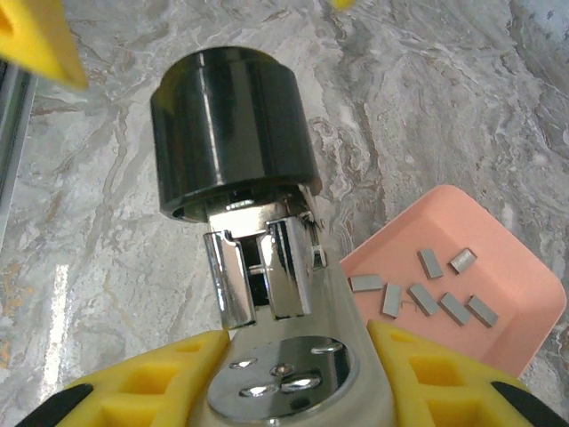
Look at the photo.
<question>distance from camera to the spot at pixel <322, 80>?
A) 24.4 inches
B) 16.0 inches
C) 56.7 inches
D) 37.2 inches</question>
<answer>B</answer>
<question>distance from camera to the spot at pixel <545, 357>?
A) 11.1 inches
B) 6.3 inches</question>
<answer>A</answer>
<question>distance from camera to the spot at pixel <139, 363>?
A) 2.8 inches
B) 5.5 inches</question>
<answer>A</answer>
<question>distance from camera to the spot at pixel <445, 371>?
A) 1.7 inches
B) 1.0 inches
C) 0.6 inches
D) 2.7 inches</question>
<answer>D</answer>
